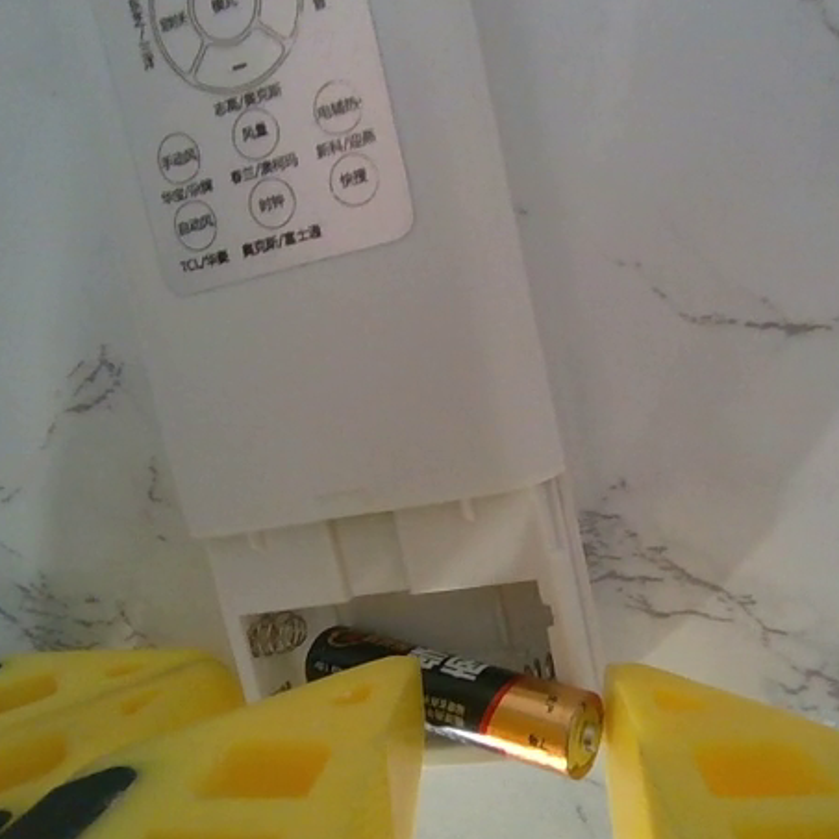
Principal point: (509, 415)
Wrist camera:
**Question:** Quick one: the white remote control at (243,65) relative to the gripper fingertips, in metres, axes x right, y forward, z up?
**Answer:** (-0.033, -0.005, 0.078)

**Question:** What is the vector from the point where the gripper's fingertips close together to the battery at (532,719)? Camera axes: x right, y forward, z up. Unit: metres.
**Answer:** (0.002, -0.004, -0.001)

